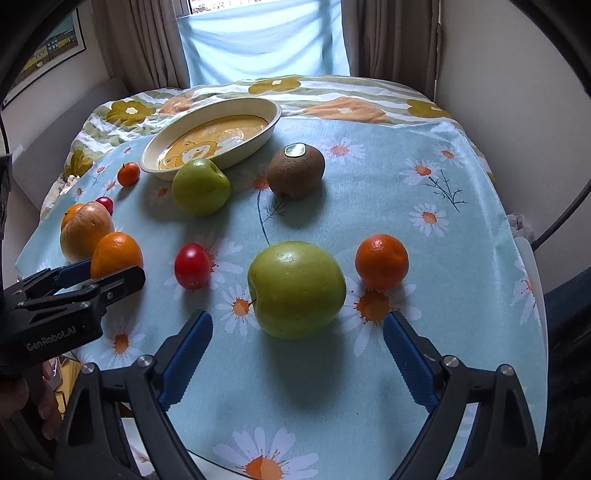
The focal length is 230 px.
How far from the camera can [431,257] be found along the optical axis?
0.517 feet

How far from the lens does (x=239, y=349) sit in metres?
0.135

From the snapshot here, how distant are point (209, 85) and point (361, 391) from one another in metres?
1.429

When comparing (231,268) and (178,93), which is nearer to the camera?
(231,268)

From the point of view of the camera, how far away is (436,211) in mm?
182

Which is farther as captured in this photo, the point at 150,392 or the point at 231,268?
the point at 231,268

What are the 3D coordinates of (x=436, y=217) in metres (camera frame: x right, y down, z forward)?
(0.129, -0.032, 0.179)

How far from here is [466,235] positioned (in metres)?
0.164

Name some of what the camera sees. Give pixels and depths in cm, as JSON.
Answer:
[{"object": "green apple", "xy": [296, 288], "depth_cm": 10.6}, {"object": "small tangerine", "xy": [381, 261], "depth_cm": 13.1}]

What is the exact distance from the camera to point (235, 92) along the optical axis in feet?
2.877

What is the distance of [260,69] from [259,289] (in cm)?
163.6

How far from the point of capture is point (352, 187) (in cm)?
20.6

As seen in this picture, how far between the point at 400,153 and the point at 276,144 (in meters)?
0.153

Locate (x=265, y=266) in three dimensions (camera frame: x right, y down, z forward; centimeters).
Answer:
(-1.6, 0.7, 11.4)

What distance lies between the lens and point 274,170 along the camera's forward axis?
0.604 ft

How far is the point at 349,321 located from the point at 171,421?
143 mm

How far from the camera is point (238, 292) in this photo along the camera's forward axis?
0.158 meters

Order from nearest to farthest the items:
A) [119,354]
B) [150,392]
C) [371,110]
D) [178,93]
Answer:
[150,392] → [119,354] → [371,110] → [178,93]
